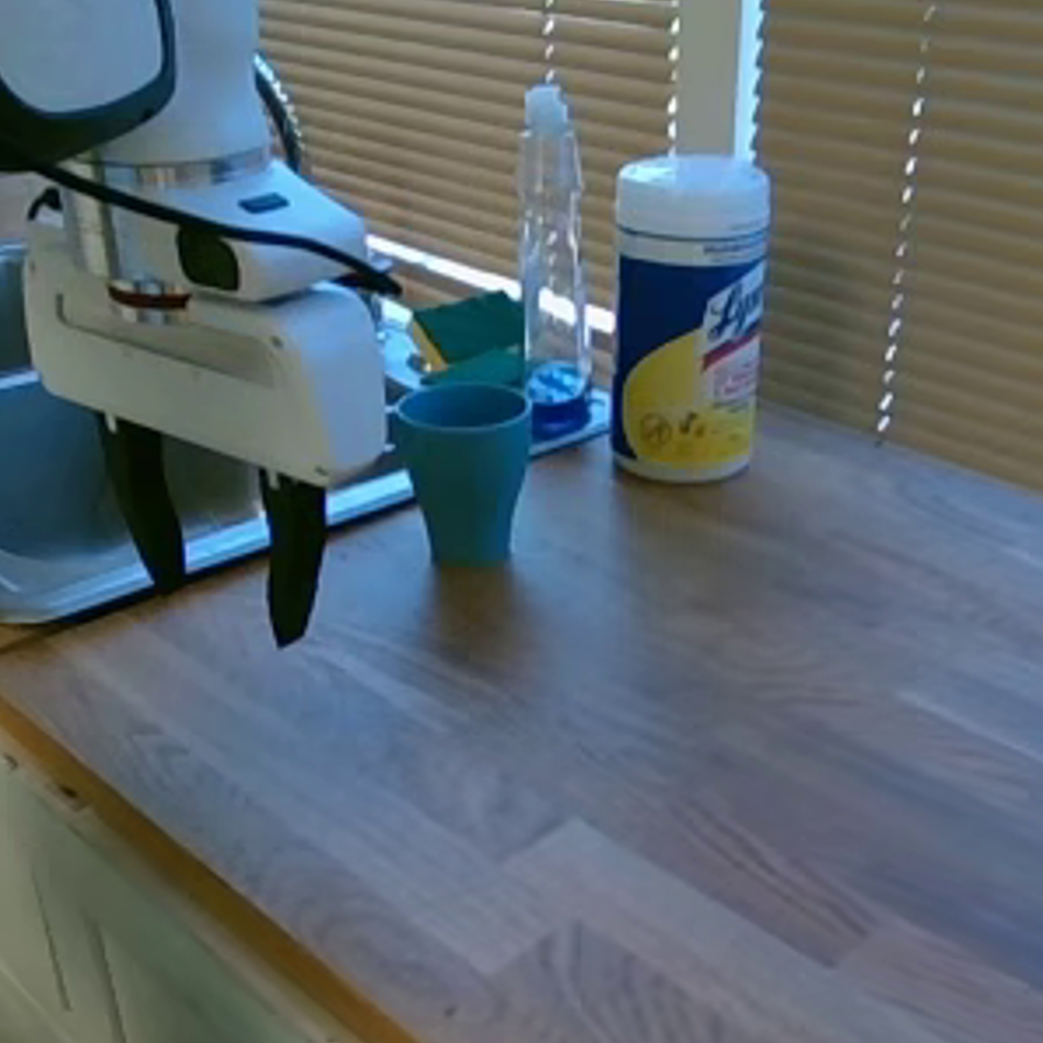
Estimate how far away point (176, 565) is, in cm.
69.6
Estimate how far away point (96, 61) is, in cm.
46.3
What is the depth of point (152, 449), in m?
0.660
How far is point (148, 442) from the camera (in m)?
0.657
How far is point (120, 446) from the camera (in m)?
0.657
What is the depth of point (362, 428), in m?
0.569
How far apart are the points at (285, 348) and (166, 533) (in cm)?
18.0
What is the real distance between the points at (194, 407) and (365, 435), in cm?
8.5
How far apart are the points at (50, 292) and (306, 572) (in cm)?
17.0
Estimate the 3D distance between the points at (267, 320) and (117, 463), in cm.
16.7
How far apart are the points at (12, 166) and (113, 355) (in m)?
0.154
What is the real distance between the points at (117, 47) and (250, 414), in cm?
15.3
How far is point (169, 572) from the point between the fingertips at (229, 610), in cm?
4.1
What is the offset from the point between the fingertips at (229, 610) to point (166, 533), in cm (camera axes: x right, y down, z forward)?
-3.2, -3.8, 0.3
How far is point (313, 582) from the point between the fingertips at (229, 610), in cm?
6.0
